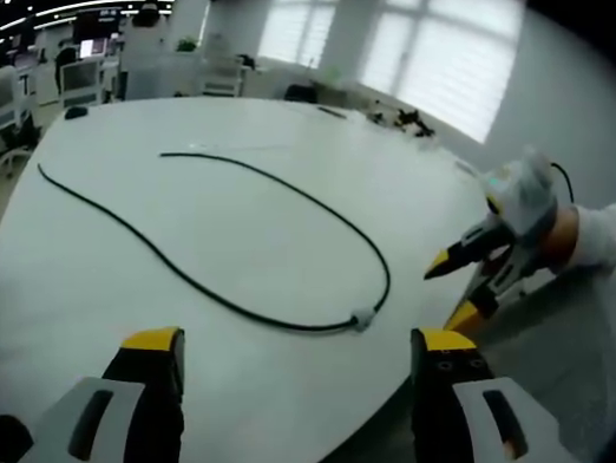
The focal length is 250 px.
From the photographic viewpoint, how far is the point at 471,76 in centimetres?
163.1

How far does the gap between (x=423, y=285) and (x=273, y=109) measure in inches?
38.45

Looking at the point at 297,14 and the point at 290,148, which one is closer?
the point at 290,148

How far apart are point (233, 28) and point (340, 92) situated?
11.386 feet

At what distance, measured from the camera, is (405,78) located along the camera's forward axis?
2126 millimetres

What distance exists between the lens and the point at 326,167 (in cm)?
63.5

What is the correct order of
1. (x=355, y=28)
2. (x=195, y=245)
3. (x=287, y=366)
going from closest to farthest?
(x=287, y=366)
(x=195, y=245)
(x=355, y=28)

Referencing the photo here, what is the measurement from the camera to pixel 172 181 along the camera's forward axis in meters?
0.399

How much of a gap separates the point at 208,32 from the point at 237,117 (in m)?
5.885

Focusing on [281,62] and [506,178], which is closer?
[506,178]

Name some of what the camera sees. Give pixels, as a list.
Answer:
- white sleeve [613,254]
- small pale plastic cable gland [362,320]

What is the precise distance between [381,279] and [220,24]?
623.3cm

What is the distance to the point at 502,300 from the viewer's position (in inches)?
7.68

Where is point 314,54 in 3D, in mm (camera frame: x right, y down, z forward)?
(116, -2378, 2770)

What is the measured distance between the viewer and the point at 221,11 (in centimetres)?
377.0

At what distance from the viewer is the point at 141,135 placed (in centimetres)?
51.0

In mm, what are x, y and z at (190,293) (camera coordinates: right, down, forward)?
(-130, 71, 252)

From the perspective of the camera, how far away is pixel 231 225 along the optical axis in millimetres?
361
